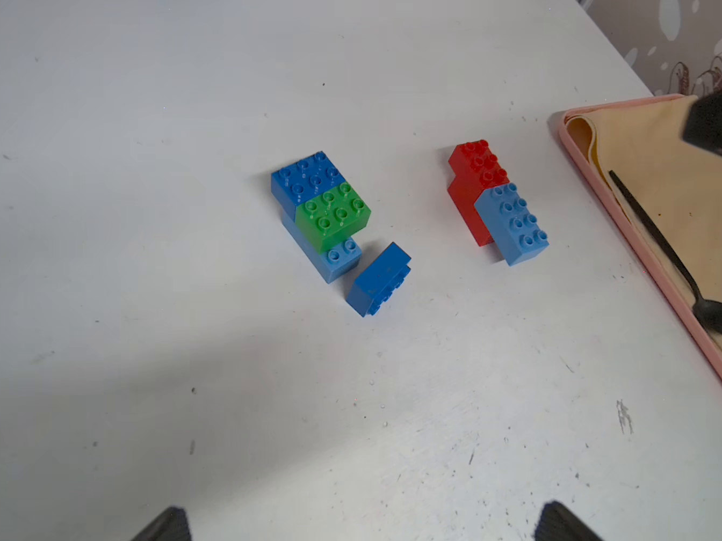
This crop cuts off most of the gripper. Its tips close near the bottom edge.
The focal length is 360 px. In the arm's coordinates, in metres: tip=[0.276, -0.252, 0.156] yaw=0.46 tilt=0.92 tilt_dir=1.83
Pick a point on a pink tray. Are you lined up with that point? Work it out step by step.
Pink tray: at (635, 242)
Spot straight below the gripper: (301, 502)
Gap right in the picture ≈ 0.330 m
Gap up in the picture ≈ 0.222 m
Picture right, in the arm's axes = (cos(yaw), sin(yaw)) = (cos(0.46), sin(0.46)) = (0.896, 0.444)
Picture up, in the arm's axes = (-sin(yaw), cos(yaw)) = (-0.444, 0.896)
Move = gap right * picture right + gap up * picture up = 0.330 * (0.896, 0.444) + 0.222 * (-0.444, 0.896) = (0.197, 0.345) m
New position = tip + move = (0.276, -0.252) + (0.197, 0.345) = (0.473, 0.093) m
Length of the move = sqrt(0.197^2 + 0.345^2) = 0.397 m
Lined up (within 0.02 m)? 0.397 >= 0.02, so no
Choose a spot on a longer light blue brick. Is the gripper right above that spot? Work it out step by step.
Longer light blue brick: at (341, 258)
Spot straight below the gripper: (301, 502)
Gap right in the picture ≈ 0.019 m
Gap up in the picture ≈ 0.156 m
Picture right, in the arm's axes = (cos(yaw), sin(yaw)) = (cos(0.46), sin(0.46)) = (0.896, 0.444)
Picture up, in the arm's axes = (-sin(yaw), cos(yaw)) = (-0.444, 0.896)
Move = gap right * picture right + gap up * picture up = 0.019 * (0.896, 0.444) + 0.156 * (-0.444, 0.896) = (-0.052, 0.148) m
New position = tip + move = (0.276, -0.252) + (-0.052, 0.148) = (0.224, -0.104) m
Length of the move = sqrt((-0.052)^2 + 0.148^2) = 0.157 m
Lined up (within 0.02 m)? 0.157 >= 0.02, so no
